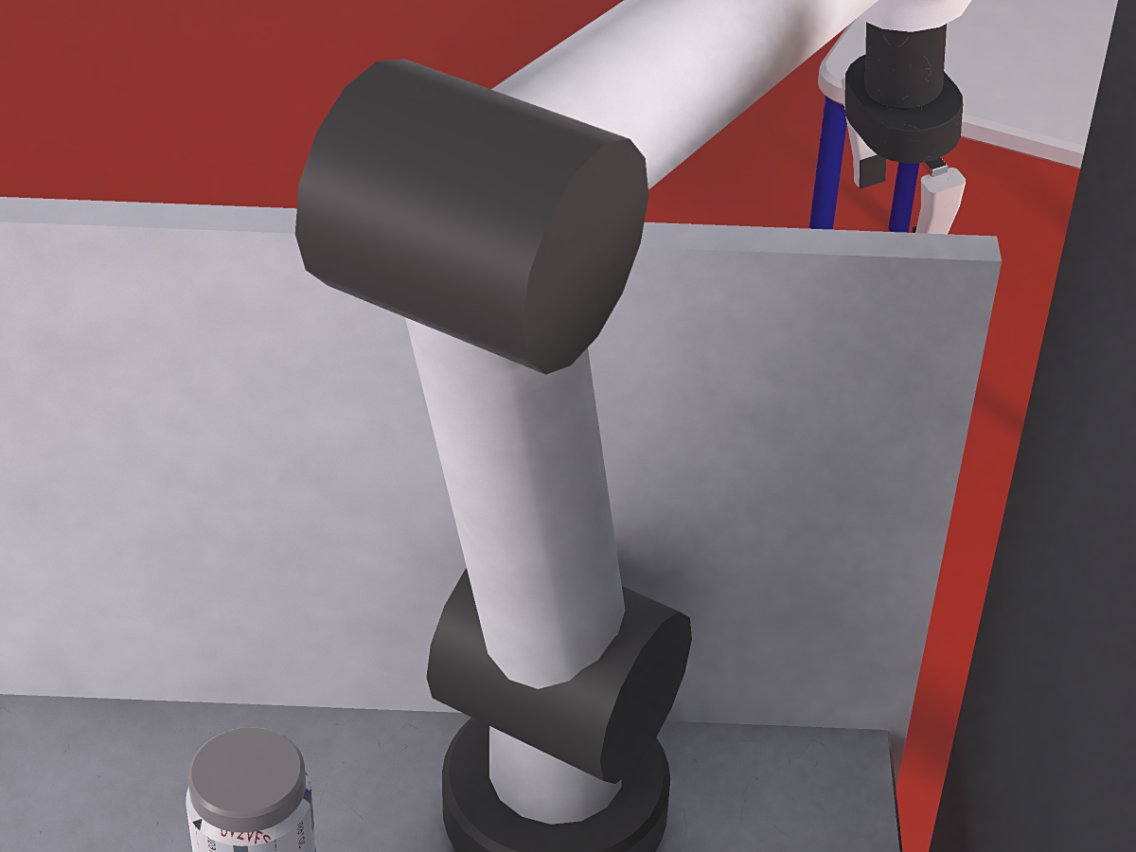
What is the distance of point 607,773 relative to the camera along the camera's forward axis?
3.555ft

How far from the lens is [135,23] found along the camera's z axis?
10.804ft

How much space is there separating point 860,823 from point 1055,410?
0.284 m

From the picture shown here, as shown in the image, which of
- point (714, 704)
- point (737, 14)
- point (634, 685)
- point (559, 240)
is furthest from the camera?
point (714, 704)

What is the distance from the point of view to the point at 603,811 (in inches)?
45.45

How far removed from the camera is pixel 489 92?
83.5 centimetres

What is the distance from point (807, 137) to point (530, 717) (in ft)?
7.017

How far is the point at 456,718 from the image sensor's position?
1.246 m

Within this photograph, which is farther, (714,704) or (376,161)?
(714,704)

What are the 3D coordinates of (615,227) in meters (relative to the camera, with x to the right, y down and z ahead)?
(0.019, -0.077, 0.837)

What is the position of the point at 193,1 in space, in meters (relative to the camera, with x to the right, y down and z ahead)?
(-0.579, -0.657, 3.345)

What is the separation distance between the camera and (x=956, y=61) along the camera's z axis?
2.410m

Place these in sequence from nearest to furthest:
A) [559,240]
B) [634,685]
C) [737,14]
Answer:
[559,240], [737,14], [634,685]

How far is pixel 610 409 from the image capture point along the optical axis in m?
1.092

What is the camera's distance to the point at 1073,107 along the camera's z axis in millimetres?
2346

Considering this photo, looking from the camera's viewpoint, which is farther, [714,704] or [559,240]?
[714,704]

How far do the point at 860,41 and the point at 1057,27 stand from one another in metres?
0.233

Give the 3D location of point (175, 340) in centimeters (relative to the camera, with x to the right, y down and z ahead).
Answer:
(-19.4, -4.2, 107.1)

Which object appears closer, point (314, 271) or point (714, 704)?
point (314, 271)

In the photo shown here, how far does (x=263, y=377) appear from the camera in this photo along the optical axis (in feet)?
3.560

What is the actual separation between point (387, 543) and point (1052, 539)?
35.1 centimetres

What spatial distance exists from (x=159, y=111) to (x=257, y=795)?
7.307 feet

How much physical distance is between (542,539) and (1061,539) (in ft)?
0.823
